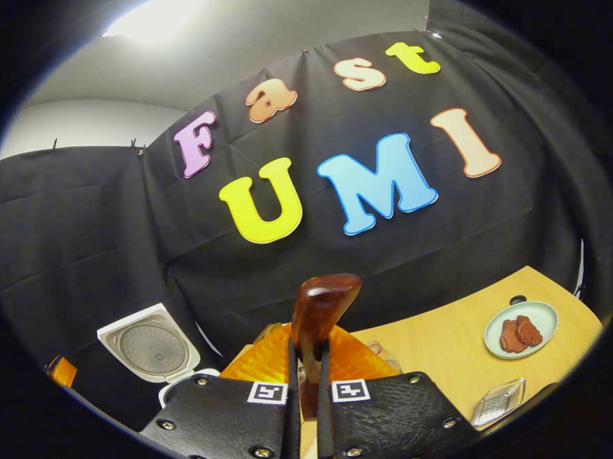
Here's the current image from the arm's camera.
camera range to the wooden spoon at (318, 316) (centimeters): 8.6
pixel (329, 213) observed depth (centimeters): 76.3
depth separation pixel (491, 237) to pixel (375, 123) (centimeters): 12.8
